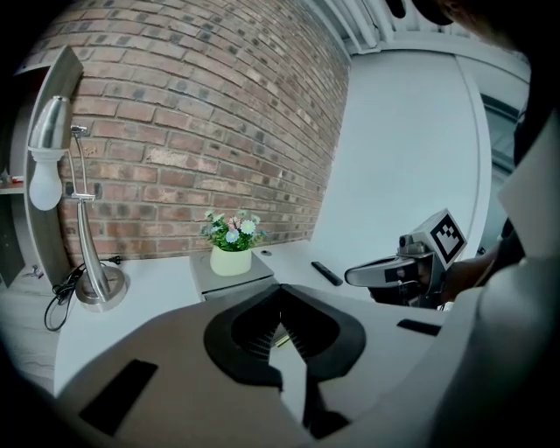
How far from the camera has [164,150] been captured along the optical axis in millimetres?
296

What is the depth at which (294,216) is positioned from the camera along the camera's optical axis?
0.84 metres

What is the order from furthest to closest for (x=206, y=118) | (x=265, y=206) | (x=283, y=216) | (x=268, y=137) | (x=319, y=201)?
(x=319, y=201)
(x=283, y=216)
(x=265, y=206)
(x=268, y=137)
(x=206, y=118)

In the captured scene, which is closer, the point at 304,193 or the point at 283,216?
the point at 283,216

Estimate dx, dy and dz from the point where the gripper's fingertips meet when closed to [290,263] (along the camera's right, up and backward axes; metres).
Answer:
(0.049, -0.150, -0.509)

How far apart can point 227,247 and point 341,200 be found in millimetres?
894

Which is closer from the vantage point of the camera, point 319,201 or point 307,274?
point 307,274

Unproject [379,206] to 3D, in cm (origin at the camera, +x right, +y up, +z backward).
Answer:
(67.9, 9.9, -76.0)

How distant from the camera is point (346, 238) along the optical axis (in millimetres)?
911

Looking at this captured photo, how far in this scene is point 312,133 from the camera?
70.2 centimetres

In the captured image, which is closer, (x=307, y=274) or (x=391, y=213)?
(x=307, y=274)

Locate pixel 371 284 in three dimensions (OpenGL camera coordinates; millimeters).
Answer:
(131, -89, -153)

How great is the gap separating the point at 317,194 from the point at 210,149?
76.8cm

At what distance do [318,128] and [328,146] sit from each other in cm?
17.9

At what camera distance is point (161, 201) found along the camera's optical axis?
0.34 meters

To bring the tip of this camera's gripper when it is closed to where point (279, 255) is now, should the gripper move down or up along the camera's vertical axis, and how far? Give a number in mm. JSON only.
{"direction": "down", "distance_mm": 124}

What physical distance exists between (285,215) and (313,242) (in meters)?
0.39

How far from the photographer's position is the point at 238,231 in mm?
337

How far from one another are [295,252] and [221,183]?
54.3cm

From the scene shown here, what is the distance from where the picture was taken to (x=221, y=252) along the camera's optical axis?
34.1cm

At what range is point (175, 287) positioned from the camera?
0.982ft

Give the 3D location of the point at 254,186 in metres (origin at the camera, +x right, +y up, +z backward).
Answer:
(-0.106, 0.154, -0.567)

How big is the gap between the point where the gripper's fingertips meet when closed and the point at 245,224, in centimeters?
22.8

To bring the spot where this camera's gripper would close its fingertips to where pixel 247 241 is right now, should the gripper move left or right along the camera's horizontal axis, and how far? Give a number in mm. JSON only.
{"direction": "left", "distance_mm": 98}

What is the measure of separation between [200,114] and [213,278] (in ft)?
1.67

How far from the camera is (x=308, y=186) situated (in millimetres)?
842

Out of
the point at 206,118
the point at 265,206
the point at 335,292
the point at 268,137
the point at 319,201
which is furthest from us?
the point at 319,201
